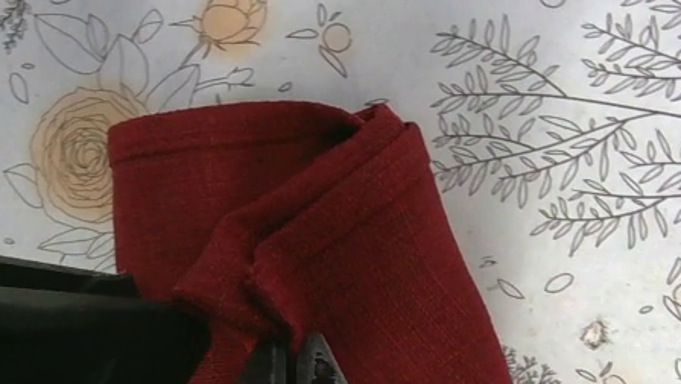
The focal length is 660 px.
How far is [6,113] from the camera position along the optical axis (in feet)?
0.628

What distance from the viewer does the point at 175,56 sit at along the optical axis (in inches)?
7.34

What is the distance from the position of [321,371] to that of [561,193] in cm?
8.8

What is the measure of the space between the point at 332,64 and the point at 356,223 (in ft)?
0.173

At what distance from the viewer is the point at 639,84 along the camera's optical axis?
172mm

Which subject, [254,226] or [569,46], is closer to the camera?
[254,226]

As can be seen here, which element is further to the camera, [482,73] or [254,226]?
[482,73]

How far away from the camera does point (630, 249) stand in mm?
169

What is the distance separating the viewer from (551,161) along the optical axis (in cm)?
17.3

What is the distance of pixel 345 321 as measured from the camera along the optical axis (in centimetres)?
14.5

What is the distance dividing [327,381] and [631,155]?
0.106 metres

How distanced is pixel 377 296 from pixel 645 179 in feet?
0.250

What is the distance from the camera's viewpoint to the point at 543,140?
174mm

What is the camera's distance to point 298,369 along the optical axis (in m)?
0.118

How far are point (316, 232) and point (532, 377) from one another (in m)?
0.071

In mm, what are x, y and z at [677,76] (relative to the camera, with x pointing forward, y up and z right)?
(171, 28, 83)

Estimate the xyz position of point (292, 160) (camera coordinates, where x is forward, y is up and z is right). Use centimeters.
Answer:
(15.7, 0.7, -1.2)

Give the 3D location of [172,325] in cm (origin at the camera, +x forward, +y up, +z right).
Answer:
(13.1, -2.7, -3.4)

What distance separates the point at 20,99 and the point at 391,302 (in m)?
0.126

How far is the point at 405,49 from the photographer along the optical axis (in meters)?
0.179

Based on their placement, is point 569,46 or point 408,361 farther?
point 569,46
